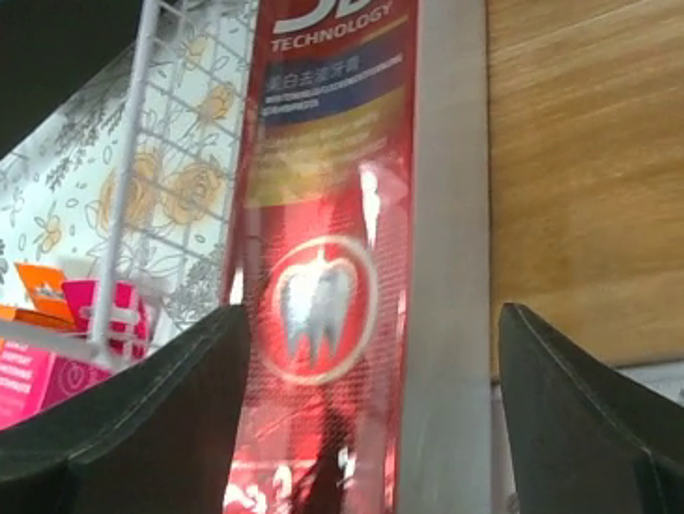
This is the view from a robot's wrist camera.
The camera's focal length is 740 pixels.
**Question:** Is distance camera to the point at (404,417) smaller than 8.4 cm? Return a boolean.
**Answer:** false

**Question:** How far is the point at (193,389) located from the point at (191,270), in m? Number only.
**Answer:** 0.173

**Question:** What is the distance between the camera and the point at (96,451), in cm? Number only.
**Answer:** 7.8

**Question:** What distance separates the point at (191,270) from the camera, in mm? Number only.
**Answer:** 278

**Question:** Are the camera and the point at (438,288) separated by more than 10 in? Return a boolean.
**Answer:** false

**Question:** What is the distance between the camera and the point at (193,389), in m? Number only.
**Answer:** 0.108

